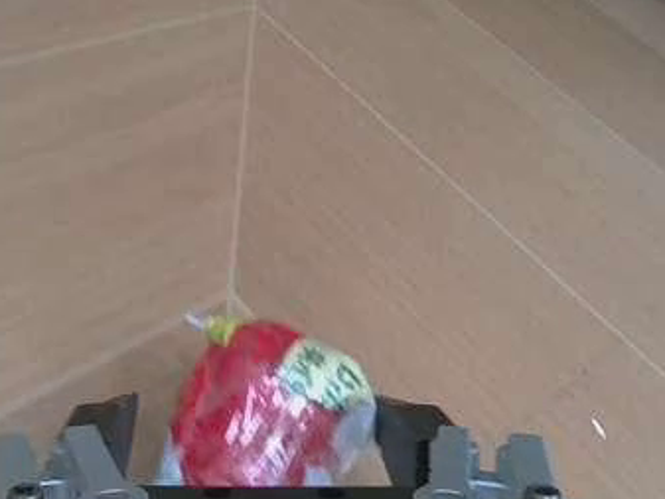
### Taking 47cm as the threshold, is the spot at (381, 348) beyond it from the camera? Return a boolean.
False

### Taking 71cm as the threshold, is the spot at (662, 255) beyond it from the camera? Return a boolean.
False

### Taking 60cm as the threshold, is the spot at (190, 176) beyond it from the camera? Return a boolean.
False

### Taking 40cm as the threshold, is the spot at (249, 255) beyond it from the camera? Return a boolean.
False

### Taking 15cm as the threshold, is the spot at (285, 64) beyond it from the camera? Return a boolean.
True

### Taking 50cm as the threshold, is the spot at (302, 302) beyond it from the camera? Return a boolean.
False

